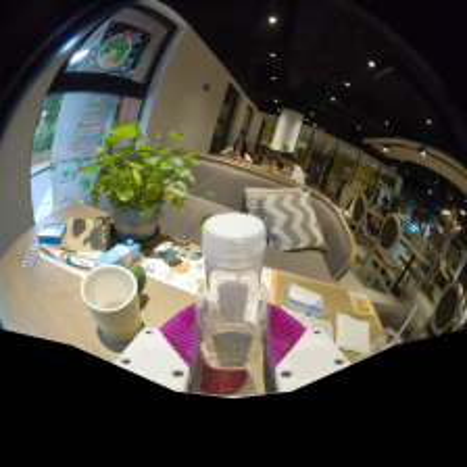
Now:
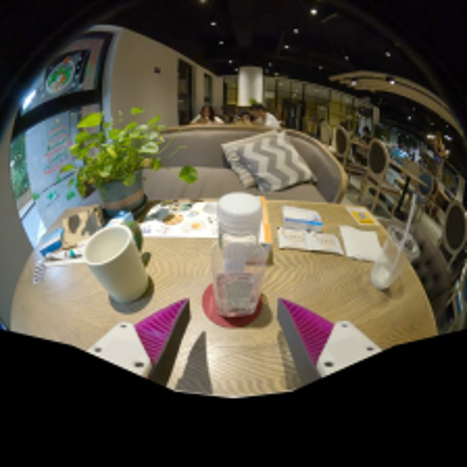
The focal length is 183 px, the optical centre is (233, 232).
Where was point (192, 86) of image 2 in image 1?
[233, 115]
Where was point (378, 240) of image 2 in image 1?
[369, 332]
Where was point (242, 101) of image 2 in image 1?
[275, 144]
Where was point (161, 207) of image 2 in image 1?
[171, 247]
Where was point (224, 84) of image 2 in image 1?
[263, 121]
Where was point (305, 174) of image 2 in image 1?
[317, 240]
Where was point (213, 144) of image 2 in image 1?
[237, 185]
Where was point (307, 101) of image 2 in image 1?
[336, 159]
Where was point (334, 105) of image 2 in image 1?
[361, 168]
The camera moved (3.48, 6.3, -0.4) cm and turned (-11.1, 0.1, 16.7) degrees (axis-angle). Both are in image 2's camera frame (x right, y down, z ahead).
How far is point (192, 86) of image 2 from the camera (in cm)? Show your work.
Same point in image 1: (233, 115)
Lens distortion: too large to triangulate
Depth ≈ 318.5 cm
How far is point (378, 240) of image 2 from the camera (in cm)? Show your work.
Same point in image 1: (369, 332)
Lens distortion: too large to triangulate
Depth ≈ 37.2 cm
